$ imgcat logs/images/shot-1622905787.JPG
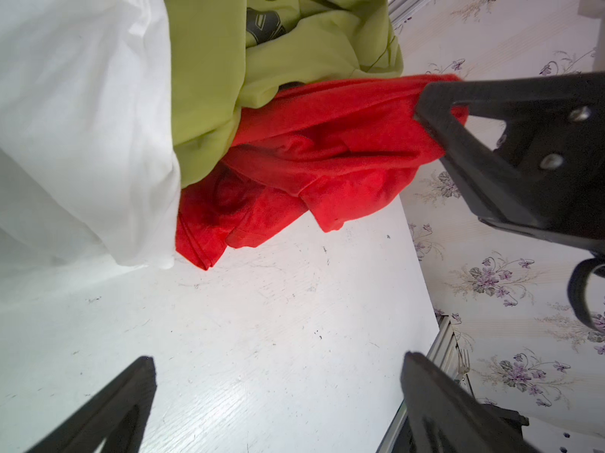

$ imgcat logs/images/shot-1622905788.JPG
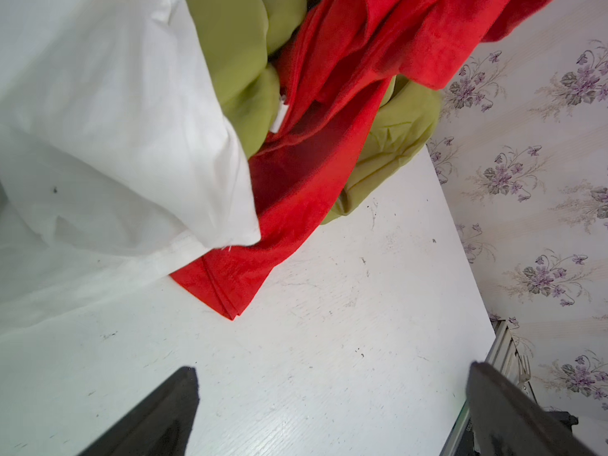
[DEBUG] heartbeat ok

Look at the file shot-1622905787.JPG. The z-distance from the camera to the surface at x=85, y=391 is 16cm.
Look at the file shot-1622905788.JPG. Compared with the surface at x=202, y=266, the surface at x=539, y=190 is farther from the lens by 31cm.
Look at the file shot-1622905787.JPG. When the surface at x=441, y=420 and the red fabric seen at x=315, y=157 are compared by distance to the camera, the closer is the surface at x=441, y=420.
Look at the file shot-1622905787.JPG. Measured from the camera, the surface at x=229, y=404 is 23cm away.
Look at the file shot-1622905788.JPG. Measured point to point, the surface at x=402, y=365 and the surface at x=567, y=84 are 59cm apart.
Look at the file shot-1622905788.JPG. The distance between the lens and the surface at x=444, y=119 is 66cm.
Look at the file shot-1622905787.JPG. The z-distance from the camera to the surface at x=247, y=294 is 27cm.
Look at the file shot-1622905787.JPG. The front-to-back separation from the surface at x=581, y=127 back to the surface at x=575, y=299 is 4cm.
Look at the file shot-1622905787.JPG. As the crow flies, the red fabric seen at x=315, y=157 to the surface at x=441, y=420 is 12cm.
